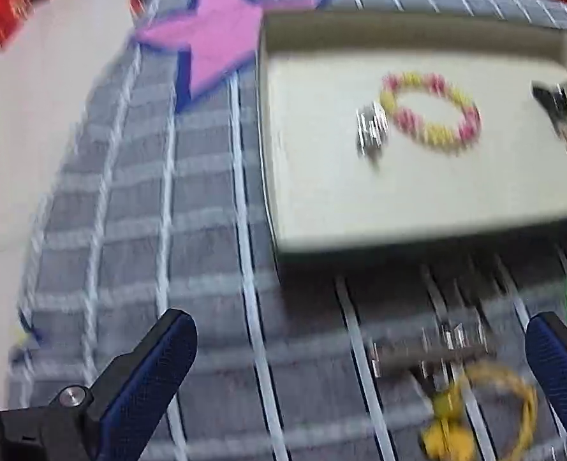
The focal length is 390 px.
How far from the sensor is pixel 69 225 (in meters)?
0.214

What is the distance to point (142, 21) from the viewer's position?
13.11 inches

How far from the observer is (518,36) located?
28.2 cm

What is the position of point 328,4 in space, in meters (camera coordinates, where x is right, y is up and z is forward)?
(0.038, 0.229, 0.352)

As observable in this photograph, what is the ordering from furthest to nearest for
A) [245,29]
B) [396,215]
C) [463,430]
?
[245,29]
[396,215]
[463,430]

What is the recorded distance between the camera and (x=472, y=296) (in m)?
0.178

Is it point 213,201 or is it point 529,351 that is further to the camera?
point 213,201

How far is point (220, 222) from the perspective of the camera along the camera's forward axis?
0.211 metres

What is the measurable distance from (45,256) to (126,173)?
73 mm

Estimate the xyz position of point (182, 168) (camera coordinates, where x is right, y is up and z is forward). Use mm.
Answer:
(-63, 37, 234)

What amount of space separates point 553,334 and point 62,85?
1.584 meters

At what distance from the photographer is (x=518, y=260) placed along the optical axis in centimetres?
18.6

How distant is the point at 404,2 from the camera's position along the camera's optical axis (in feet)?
1.171

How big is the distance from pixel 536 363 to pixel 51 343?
21.3 cm

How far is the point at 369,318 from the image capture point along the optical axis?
17.7 cm

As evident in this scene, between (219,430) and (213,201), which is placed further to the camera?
(213,201)

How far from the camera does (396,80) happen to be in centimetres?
25.7

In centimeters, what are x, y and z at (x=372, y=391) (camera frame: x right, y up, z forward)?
(3.6, -7.1, 16.0)

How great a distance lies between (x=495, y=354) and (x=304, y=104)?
0.637 ft

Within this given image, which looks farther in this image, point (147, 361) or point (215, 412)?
point (215, 412)

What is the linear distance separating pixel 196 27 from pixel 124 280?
24.5 cm

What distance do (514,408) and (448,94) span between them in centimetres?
21.3

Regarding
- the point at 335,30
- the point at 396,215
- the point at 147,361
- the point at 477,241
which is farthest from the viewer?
the point at 335,30
